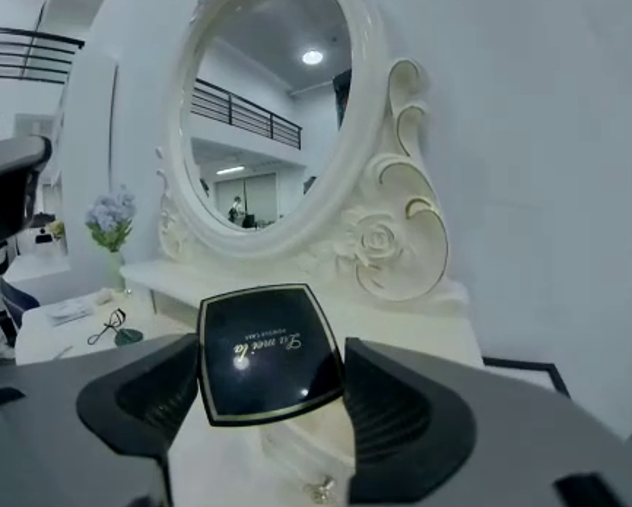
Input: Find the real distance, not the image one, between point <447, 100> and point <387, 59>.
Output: approximately 9.0 cm
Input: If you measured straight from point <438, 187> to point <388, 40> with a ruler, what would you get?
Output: approximately 20.5 cm
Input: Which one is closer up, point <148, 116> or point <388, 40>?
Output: point <388, 40>
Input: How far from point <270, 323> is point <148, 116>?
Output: approximately 83.9 cm
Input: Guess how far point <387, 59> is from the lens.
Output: approximately 21.6 cm
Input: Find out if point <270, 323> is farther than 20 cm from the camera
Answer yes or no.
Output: no
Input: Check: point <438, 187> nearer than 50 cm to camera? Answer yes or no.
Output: yes
